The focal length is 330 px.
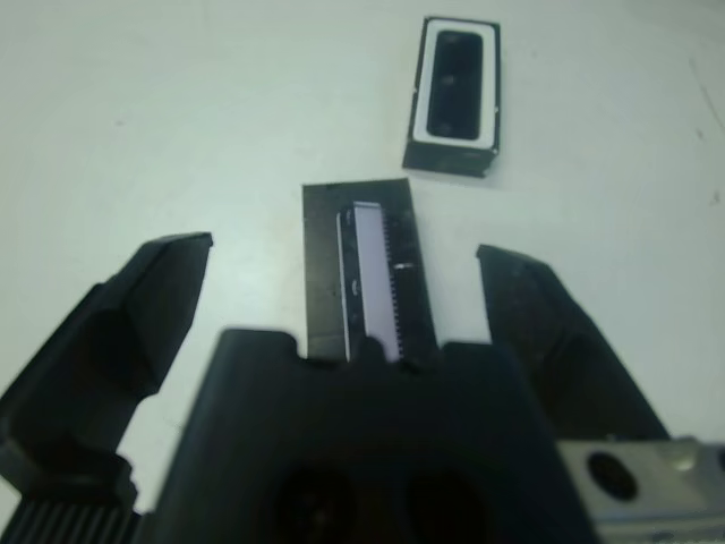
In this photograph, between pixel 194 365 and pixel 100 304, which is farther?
pixel 194 365

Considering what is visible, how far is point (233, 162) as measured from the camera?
0.683 feet

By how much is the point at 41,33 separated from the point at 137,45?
0.322ft

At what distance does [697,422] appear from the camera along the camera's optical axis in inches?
5.85

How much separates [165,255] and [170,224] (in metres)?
0.120

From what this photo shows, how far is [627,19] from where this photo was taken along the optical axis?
25.1 cm

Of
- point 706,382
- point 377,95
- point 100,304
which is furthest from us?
point 377,95

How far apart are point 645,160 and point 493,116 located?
0.342ft

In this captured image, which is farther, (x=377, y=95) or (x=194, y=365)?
(x=377, y=95)

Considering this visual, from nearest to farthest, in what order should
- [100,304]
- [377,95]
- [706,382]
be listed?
[100,304] → [706,382] → [377,95]

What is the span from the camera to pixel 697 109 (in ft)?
0.710

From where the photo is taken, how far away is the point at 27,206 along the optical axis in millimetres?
201

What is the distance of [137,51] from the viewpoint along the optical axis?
249mm

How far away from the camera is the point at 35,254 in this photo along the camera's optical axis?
188 millimetres

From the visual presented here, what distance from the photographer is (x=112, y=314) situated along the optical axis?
7.0 centimetres

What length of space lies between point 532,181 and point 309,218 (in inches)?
5.34

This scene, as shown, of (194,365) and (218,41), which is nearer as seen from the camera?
(194,365)

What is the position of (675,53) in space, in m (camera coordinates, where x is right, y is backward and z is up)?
(0.248, -0.237, 0.165)

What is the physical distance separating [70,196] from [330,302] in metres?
0.181

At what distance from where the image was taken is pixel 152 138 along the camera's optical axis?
217mm

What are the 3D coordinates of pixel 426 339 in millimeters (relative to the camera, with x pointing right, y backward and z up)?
(34, -139, -27)

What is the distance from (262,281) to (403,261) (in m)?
0.077

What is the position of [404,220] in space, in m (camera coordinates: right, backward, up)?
(0.028, -0.160, 0.026)
